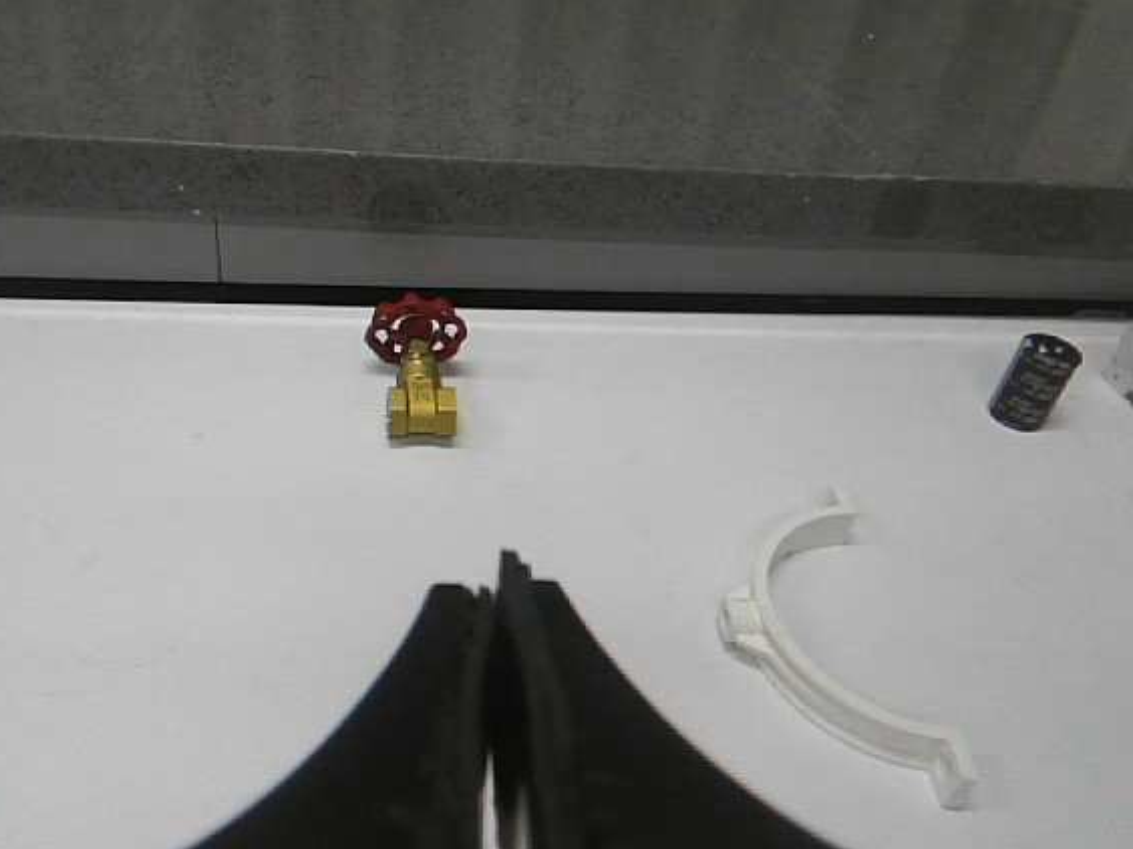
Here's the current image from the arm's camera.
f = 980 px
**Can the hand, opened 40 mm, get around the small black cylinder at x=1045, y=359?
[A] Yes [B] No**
A

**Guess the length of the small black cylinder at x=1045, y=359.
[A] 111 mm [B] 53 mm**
B

